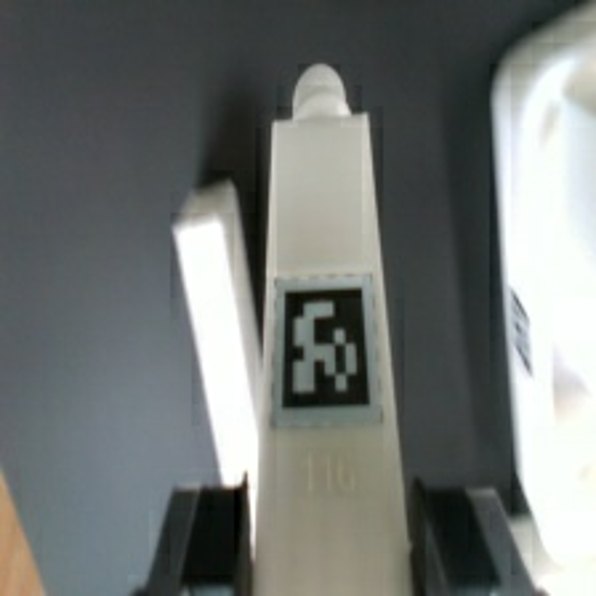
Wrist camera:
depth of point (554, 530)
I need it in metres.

0.214 metres

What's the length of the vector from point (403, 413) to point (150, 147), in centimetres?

15.5 centimetres

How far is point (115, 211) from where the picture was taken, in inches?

8.3 inches

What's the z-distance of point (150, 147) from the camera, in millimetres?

203 millimetres

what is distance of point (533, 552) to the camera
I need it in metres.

0.240 metres

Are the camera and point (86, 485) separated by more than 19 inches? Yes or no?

no

